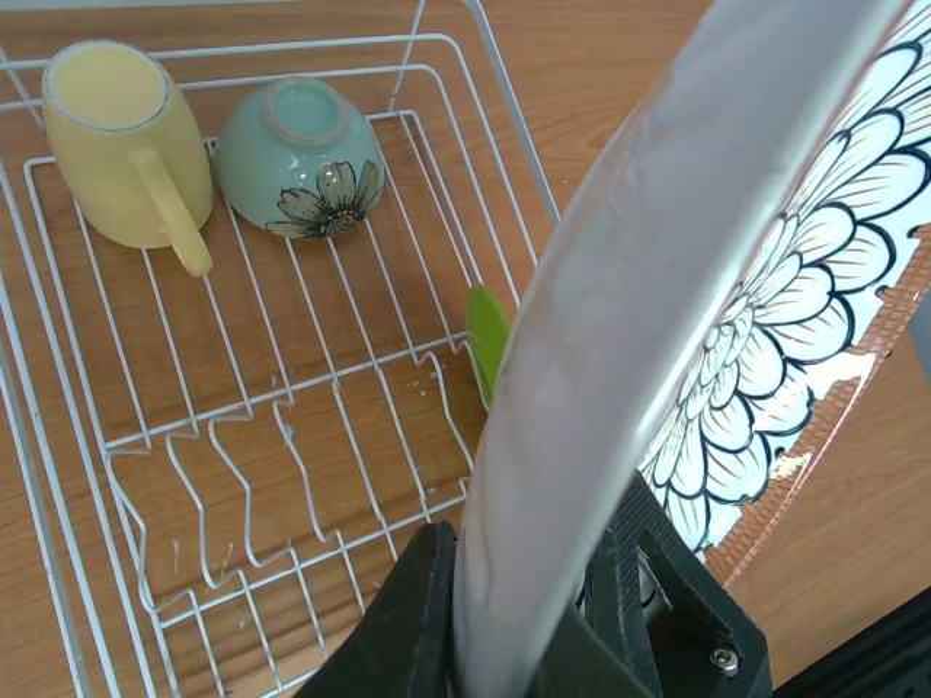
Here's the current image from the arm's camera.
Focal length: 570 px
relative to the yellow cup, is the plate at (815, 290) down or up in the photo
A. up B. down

B

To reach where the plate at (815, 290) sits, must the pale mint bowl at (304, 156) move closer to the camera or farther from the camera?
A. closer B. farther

A

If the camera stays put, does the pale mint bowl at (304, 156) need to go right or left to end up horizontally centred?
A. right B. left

A

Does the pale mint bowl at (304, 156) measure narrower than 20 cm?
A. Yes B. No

A

